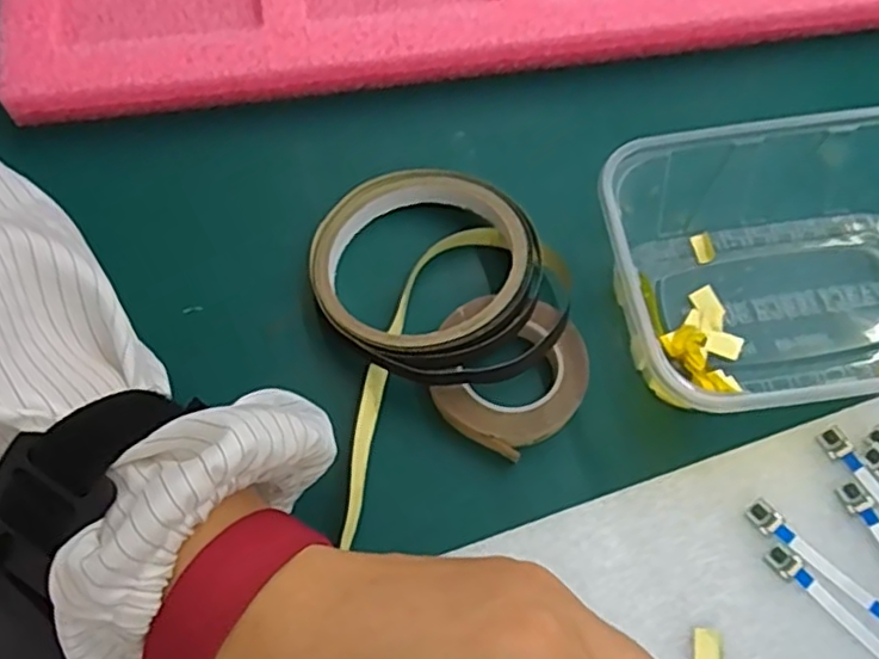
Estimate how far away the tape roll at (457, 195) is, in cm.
30.6
